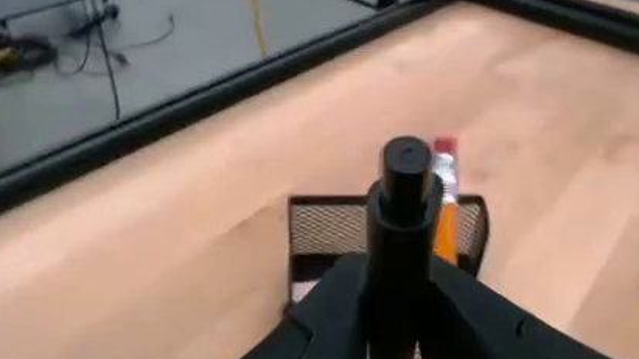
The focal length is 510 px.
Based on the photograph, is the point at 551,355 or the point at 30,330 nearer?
the point at 551,355

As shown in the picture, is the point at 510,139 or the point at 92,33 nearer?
the point at 510,139

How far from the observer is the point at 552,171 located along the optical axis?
1.210 feet

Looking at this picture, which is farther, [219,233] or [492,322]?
[219,233]

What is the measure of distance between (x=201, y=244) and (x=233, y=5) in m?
2.791

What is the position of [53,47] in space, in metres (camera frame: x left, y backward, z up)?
(1.229, -2.366, 0.612)

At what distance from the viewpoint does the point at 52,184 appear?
0.339 meters

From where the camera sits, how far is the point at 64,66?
2.295m

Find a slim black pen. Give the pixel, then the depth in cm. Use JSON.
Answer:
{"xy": [403, 207], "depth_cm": 7.5}

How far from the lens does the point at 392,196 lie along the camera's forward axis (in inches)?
2.93

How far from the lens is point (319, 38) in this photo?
502 millimetres

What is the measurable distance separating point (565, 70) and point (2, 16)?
258.8cm

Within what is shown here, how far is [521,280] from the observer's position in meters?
0.287

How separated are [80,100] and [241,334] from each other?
6.772ft

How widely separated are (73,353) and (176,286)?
5.8 cm

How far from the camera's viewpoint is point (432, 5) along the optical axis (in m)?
0.607

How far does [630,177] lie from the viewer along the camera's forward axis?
14.31 inches

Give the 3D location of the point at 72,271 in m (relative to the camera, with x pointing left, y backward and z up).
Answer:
(0.139, -0.287, -0.052)
